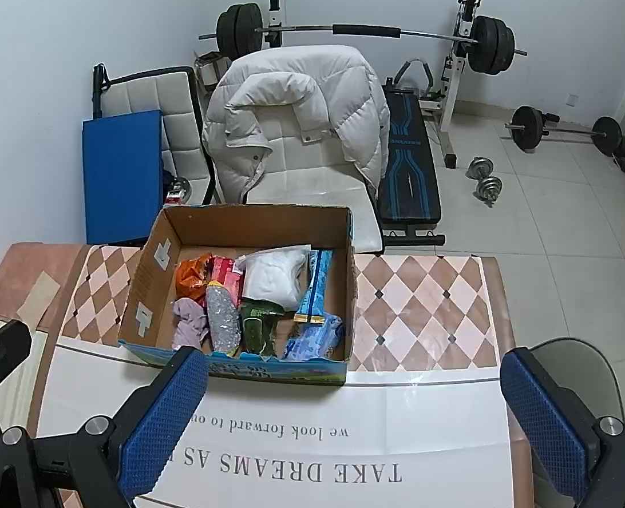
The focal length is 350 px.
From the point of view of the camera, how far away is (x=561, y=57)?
1.533 m

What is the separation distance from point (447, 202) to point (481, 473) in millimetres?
1372

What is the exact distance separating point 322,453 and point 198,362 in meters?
0.389

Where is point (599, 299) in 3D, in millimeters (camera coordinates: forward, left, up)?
(1210, -1299, -220)

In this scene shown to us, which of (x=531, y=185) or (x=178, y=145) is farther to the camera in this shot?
(x=531, y=185)

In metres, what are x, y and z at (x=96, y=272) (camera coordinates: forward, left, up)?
(0.611, 0.435, -0.038)

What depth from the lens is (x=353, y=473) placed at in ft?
1.313

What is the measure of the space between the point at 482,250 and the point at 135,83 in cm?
148.6

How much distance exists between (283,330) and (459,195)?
1.373m

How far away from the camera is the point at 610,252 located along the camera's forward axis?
1.350 meters

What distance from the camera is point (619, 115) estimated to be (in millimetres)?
1693

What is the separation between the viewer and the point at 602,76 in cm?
153.7

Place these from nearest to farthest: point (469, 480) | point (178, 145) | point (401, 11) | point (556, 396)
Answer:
point (556, 396) → point (469, 480) → point (178, 145) → point (401, 11)

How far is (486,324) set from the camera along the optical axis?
0.509 metres

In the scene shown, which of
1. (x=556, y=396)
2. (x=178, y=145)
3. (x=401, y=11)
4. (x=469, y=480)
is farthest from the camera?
(x=401, y=11)

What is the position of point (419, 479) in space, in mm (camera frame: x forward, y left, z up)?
(386, -134, -303)

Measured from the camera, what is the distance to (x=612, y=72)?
1.481 m

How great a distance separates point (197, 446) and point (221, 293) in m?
0.227

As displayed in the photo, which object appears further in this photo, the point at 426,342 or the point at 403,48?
the point at 403,48

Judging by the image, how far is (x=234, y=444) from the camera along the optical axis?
43.1 cm

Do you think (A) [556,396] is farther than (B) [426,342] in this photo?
No

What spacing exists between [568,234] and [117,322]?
1.864 metres

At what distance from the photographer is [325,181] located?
3.625 ft
